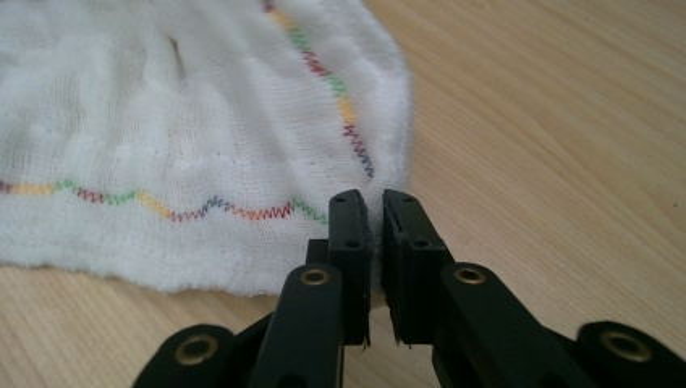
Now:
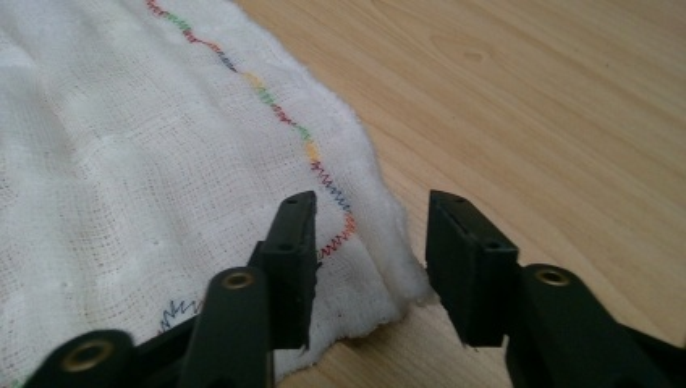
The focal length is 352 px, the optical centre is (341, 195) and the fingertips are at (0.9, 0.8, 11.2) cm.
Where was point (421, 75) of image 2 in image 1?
[437, 15]
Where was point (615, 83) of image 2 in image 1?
[592, 32]
